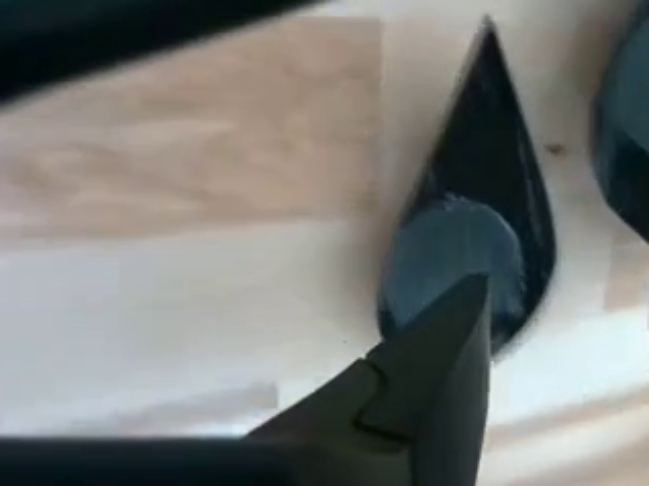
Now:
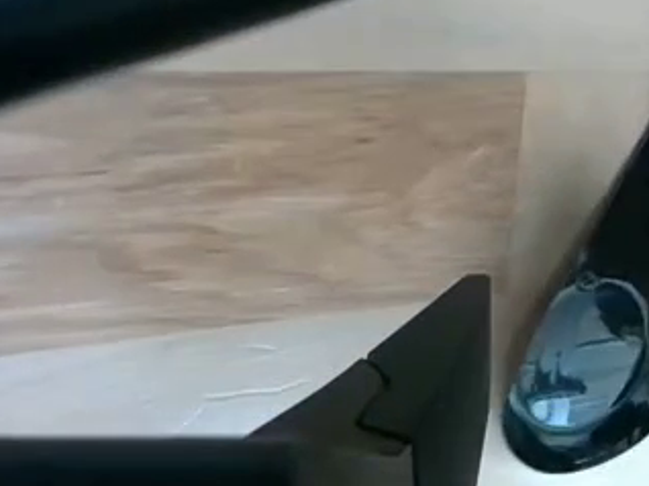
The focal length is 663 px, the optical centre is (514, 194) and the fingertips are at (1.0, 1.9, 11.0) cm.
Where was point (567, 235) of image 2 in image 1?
[418, 159]
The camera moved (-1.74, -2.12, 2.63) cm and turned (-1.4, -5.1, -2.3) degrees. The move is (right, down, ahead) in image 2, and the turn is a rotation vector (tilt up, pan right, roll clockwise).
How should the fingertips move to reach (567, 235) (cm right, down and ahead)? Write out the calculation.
In image 1: (418, 159)
Lens distortion: small
With the camera's turn undone = (418, 159) rotated by (1.4, 5.1, 2.3) degrees = (479, 140)
Parallax in y = 140 - 235 = -95 px
Pixels from centre = 140 - 194 = -54 px
Depth = (focal length × move down - pixels from centre × move ahead) / parallax = (663 × (-2.12) - (-54) × 2.63) / (-95) = (-1405.56 - (-142.02)) / (-95) = -1263.54 / (-95) = 13.3 cm
Right of the camera = (x - centre x) × depth / focal length = (567 - 514) × 13.3 / 663 = 1.1 cm
Down from the camera = (y - centre y) × depth / focal length = (235 - 194) × 13.3 / 663 = 0.8 cm
From the fingertips = (right, down, depth) - fingertips = (1.1, 0.8, 13.3) - (1.0, 1.9, 11.0) = (0.1, -1.1, 2.3) cm
Is that point where the fingertips would close? no
